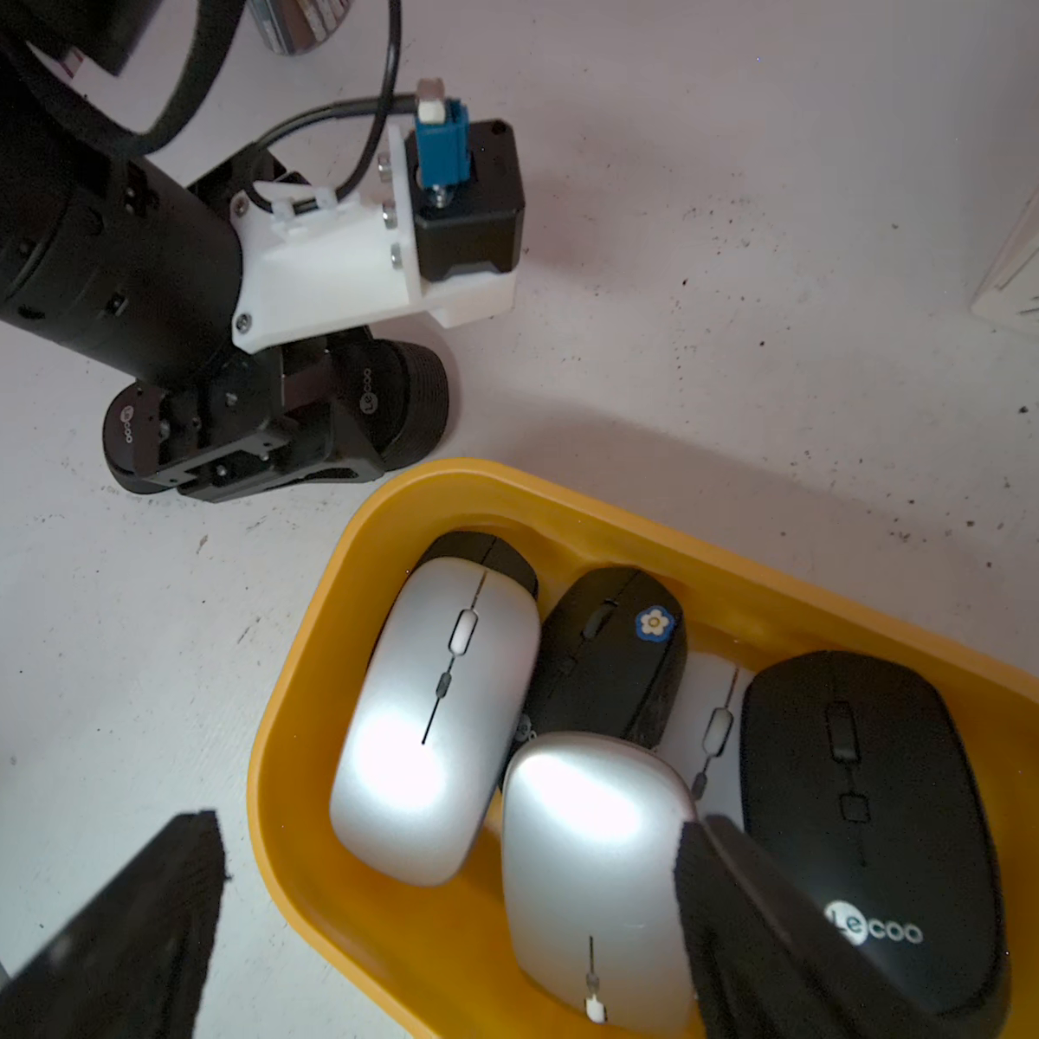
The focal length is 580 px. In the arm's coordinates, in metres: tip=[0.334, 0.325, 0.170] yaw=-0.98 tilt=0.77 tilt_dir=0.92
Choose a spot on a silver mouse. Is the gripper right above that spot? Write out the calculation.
Silver mouse: at (593, 863)
Spot straight below the gripper: (552, 772)
Offset right in the picture ≈ 0.012 m
Offset up in the picture ≈ -0.022 m
Picture right, in the arm's axes = (cos(yaw), sin(yaw)) = (cos(-0.98), sin(-0.98)) = (0.557, -0.830)
Picture up, in the arm's axes = (-sin(yaw), cos(yaw)) = (0.830, 0.557)
Move = offset right × picture right + offset up × picture up = 0.012 × (0.557, -0.830) + (-0.022) × (0.830, 0.557) = (-0.012, -0.022) m
New position = tip + move = (0.334, 0.325) + (-0.012, -0.022) = (0.322, 0.303) m
Length of the move = √((-0.012)² + (-0.022)²) = 0.025 m
Lined up (within 0.02 m)? 0.025 ≥ 0.02, so no
